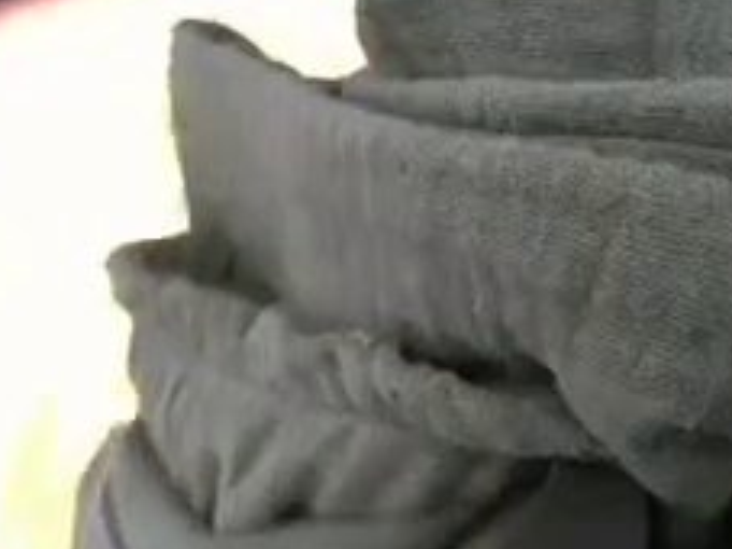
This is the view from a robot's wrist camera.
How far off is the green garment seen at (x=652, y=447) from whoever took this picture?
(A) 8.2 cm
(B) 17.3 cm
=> A
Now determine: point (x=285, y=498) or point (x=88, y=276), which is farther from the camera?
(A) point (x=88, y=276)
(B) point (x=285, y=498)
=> A
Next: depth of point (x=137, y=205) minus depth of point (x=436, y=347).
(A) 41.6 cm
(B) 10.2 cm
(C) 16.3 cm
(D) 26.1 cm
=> A
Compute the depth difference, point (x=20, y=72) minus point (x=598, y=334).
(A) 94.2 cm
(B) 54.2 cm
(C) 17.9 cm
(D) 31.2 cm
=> B
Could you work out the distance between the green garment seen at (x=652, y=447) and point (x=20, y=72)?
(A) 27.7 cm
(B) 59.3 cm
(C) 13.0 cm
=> B
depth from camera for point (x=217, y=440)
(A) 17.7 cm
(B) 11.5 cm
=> B
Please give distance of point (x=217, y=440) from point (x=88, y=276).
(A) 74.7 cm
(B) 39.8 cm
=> B
